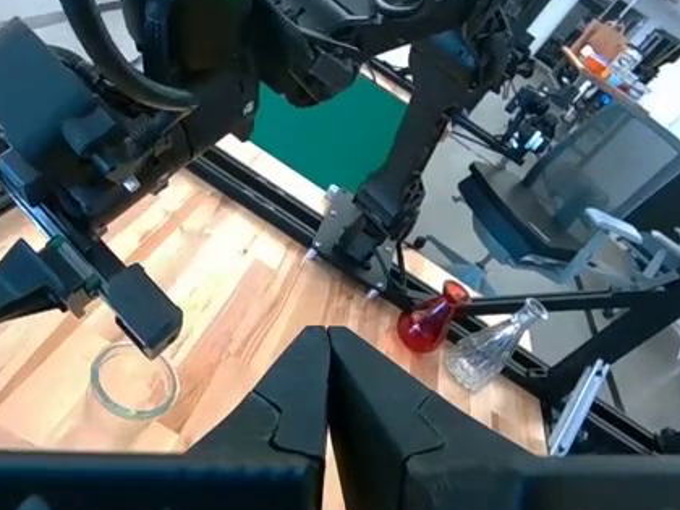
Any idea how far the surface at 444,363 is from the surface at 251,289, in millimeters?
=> The estimated distance from the surface at 251,289 to the surface at 444,363 is 302 millimeters.
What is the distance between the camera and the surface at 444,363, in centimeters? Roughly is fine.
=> The z-distance from the camera to the surface at 444,363 is 76 centimeters.
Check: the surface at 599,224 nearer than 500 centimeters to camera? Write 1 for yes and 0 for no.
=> 1
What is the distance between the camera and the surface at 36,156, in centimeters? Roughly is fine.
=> From the viewpoint of this photo, the surface at 36,156 is 18 centimeters away.
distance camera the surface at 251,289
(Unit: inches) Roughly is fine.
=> Along the camera's viewing axis, the surface at 251,289 is 26 inches out.
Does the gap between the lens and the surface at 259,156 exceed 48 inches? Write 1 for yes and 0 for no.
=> 0
